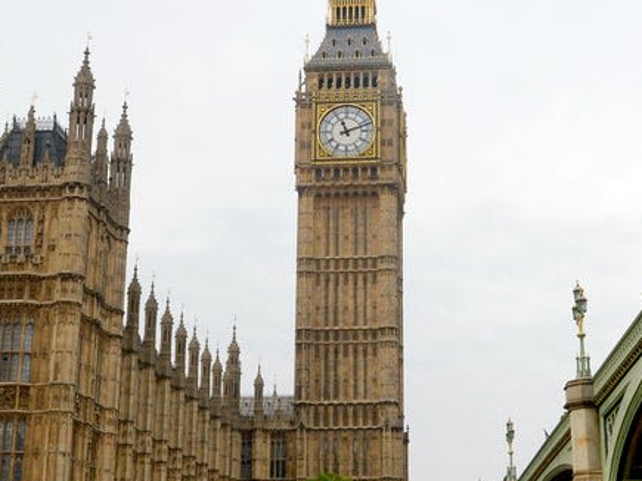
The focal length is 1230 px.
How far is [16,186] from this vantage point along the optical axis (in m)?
60.0

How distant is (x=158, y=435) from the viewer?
247 feet

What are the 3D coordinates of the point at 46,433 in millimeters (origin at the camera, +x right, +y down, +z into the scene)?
(-12235, 8602, 56056)

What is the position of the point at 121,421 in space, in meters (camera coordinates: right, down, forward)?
(-10.50, 9.56, 66.09)

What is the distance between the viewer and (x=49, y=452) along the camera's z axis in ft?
183

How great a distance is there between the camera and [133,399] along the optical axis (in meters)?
68.4

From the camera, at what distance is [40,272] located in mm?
58433

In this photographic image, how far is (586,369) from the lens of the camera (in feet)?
118

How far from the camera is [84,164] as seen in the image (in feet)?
195

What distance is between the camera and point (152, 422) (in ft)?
240

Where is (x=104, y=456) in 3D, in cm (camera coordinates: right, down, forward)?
(-1058, 1058, 6127)

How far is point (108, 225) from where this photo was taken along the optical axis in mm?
63411
